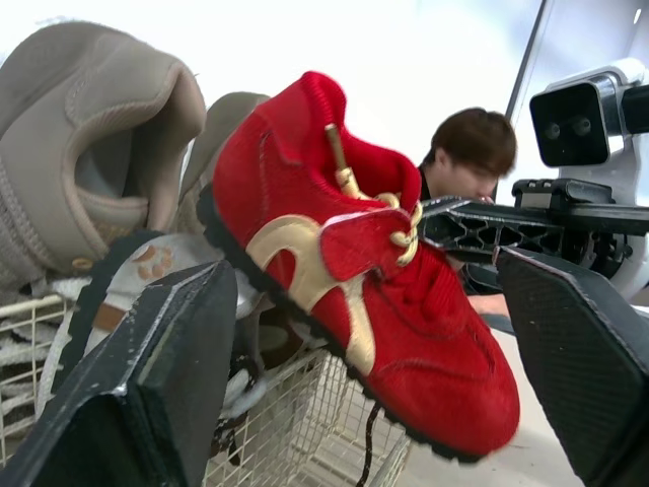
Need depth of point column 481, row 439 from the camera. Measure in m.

I'd estimate 0.143 m.

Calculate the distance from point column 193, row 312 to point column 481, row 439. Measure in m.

Straight line: 0.123 m.

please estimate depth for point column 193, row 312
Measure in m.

Approximately 0.069 m.

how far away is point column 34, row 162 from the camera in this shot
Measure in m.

Maybe 0.147 m.

